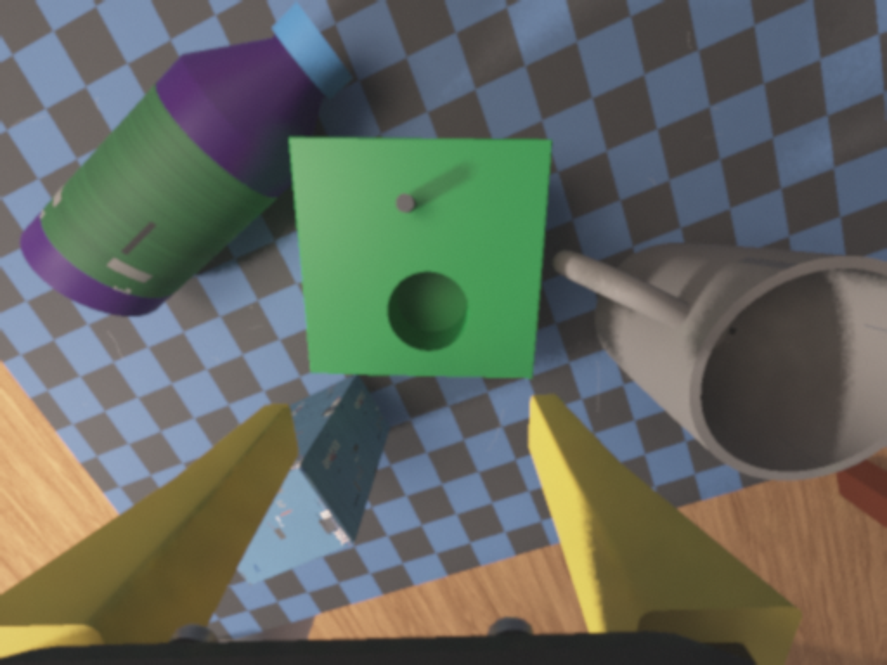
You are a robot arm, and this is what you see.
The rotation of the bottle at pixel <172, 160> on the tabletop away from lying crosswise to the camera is 38 deg.
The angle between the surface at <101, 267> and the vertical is 65 deg.
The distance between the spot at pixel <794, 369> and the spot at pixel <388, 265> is 17.6 cm.
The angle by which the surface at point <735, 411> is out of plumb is 1 deg.
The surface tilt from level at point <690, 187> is 0 deg.
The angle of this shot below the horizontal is 73 deg.
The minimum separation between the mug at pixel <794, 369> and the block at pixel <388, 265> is 0.9 cm.
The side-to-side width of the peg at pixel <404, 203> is 0.6 cm.
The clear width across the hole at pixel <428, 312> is 3.1 cm.
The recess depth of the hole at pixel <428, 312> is 2.7 cm.
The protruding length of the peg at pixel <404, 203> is 0.9 cm.
